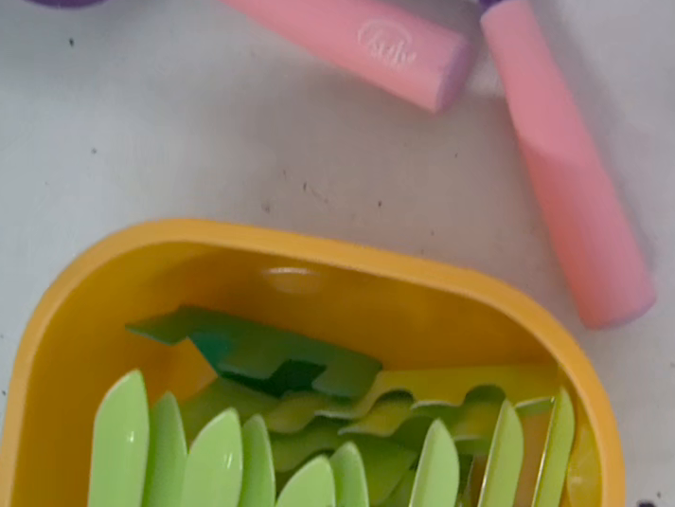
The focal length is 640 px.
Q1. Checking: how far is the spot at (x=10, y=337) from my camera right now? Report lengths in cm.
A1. 28.0 centimetres

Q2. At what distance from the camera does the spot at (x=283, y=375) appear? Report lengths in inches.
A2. 7.3 inches

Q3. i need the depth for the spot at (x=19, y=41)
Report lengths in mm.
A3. 271 millimetres

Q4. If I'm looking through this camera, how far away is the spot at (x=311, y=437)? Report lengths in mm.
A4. 171 millimetres

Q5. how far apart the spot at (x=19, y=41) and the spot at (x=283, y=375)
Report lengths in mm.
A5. 171 millimetres

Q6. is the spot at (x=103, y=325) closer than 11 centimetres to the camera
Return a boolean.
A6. False

